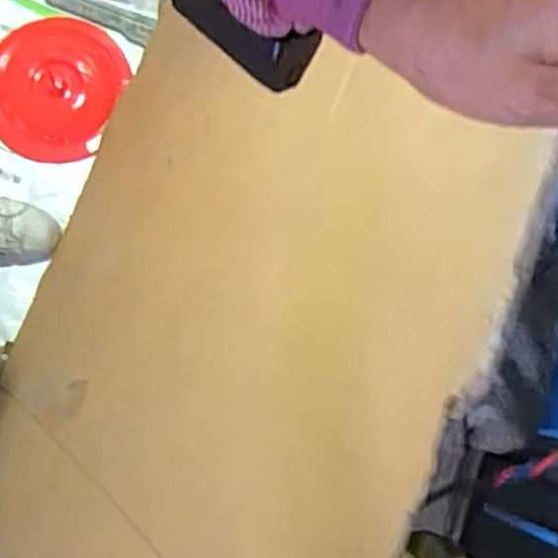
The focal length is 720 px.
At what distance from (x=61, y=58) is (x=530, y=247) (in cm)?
108.5

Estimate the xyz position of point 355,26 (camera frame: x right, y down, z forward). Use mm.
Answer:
(28, -93, 264)

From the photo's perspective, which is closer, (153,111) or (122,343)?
(122,343)

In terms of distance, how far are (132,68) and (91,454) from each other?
0.711 metres

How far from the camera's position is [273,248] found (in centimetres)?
83.5

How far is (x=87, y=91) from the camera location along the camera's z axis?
49.22 inches

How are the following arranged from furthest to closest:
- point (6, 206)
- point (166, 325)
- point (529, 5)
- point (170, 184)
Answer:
1. point (6, 206)
2. point (170, 184)
3. point (166, 325)
4. point (529, 5)

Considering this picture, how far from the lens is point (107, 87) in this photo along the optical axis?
1246 millimetres

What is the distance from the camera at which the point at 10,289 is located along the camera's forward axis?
46.18 inches

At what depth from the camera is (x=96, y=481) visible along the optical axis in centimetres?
76.4

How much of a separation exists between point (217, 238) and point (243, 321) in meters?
0.141

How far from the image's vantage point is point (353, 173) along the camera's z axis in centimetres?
80.0

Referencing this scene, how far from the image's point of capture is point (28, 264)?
1176mm

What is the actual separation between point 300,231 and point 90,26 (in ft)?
2.213

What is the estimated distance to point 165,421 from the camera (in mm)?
773

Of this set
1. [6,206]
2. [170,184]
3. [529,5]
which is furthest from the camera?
[6,206]

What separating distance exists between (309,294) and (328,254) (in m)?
0.049

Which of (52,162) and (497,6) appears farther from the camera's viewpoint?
(52,162)

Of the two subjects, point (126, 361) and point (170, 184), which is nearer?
point (126, 361)

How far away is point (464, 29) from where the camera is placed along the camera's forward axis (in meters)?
0.226

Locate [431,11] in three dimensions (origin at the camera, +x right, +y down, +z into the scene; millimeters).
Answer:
(50, -87, 234)

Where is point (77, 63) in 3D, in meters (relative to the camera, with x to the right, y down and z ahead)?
(-0.353, -0.377, 1.247)

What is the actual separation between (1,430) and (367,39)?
0.941 metres
